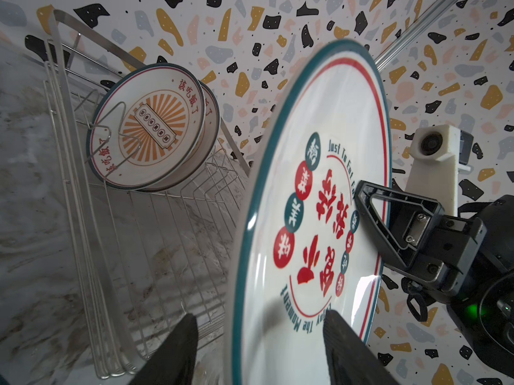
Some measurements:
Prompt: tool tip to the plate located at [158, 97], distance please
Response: 30.2 centimeters from the fingertips.

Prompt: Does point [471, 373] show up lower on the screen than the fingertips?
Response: Yes.

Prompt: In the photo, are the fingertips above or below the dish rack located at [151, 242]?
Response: The fingertips appear below the dish rack located at [151, 242] in the photo.

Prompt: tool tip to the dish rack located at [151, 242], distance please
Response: 26.1 centimeters from the fingertips.

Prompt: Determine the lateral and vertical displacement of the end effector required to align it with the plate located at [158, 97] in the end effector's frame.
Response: It's 13.8 centimeters left and 7.3 centimeters up.

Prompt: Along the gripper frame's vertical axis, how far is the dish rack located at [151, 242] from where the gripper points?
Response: The gripper should go 10.0 centimeters down.

